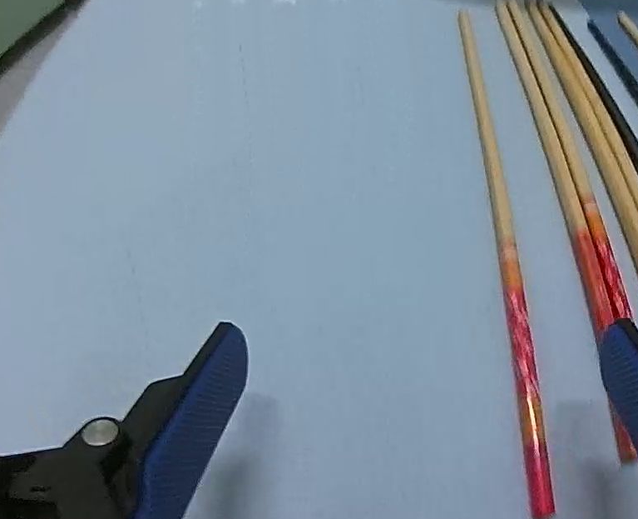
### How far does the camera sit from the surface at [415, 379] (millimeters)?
143 millimeters, roughly.

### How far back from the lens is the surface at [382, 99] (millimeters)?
It's 208 millimeters away.

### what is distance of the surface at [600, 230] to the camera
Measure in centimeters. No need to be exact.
About 16 centimeters.

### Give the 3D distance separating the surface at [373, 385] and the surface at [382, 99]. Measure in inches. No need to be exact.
~5 inches

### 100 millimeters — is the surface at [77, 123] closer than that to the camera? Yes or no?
no

